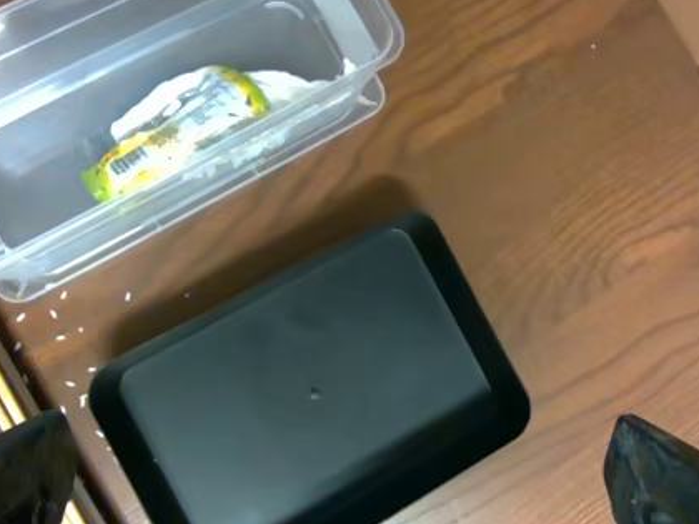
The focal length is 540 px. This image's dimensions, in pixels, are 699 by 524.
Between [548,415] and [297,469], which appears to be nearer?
[297,469]

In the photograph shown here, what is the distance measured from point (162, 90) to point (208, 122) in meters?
0.052

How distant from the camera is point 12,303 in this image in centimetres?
38.2

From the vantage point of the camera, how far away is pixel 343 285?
1.369 ft

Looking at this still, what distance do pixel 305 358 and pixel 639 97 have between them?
36.5 centimetres

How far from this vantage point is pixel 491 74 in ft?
1.496

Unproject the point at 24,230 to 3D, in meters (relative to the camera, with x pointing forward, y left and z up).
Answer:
(0.385, 0.237, 0.023)

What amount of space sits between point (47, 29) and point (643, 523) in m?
0.396

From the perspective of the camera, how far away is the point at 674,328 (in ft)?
1.519

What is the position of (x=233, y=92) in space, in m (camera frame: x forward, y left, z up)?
(0.379, 0.082, 0.120)

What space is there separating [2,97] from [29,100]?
0.063 feet

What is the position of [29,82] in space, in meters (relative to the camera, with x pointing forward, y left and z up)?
(0.371, 0.225, 0.126)

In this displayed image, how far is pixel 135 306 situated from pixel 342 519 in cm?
21.9

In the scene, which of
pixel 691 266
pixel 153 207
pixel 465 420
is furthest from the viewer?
pixel 691 266

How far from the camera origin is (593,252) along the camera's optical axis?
1.498ft

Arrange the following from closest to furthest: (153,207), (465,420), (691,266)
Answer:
(153,207) < (465,420) < (691,266)

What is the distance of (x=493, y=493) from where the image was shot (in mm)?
426

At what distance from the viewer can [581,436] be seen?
442 mm

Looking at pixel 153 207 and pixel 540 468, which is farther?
pixel 540 468

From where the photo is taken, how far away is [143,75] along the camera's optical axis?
40.7 cm

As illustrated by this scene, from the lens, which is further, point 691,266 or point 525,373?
point 691,266

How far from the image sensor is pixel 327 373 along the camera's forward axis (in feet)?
1.344

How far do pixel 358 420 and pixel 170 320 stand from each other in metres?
0.160
